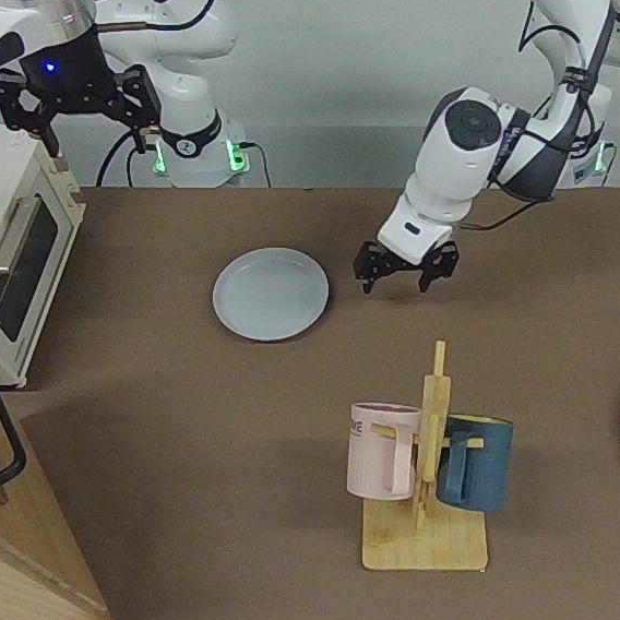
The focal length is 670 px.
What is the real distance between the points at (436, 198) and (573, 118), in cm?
20.1
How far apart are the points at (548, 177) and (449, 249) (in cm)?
19.8
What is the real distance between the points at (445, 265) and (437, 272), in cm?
2.5
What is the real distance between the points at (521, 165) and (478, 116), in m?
0.100
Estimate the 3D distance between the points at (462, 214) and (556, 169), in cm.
12.9
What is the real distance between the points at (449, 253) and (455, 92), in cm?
23.5
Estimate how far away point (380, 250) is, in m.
0.949
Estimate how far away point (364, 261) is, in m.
0.954
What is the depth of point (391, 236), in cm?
84.5
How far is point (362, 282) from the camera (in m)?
1.005
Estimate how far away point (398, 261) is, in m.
0.961
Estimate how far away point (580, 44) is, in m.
0.817
